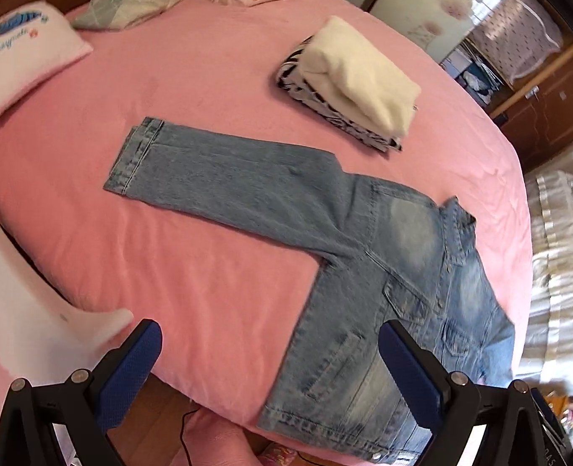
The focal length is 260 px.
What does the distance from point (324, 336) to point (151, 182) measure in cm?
36.5

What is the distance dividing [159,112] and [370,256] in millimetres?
478

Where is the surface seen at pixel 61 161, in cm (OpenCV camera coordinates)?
(-39.7, -13.9, 32.1)

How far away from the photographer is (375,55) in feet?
1.67

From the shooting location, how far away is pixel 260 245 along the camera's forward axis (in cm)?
39.4

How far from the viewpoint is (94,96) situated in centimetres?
37.8

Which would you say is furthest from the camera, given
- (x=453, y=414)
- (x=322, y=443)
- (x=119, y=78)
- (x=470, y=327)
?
(x=470, y=327)

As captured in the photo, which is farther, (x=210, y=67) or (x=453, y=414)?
(x=210, y=67)

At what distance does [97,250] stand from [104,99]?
32.8cm

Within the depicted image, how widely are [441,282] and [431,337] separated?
0.417ft

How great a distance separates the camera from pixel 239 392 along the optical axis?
0.32m

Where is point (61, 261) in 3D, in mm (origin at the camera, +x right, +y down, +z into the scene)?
(-339, 37, 281)

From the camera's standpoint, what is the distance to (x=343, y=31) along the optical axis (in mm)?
451

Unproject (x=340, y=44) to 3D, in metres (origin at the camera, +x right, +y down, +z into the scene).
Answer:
(0.116, -0.382, 0.416)

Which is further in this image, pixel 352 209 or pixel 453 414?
pixel 352 209

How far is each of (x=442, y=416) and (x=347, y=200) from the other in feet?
1.45

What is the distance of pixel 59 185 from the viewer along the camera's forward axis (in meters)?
0.31

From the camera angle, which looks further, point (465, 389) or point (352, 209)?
point (352, 209)

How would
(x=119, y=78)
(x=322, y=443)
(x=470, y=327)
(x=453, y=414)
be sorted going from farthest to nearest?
(x=470, y=327), (x=119, y=78), (x=322, y=443), (x=453, y=414)

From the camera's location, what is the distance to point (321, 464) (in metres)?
0.75

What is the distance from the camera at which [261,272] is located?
1.250 feet

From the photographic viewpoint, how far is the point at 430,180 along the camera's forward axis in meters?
0.60
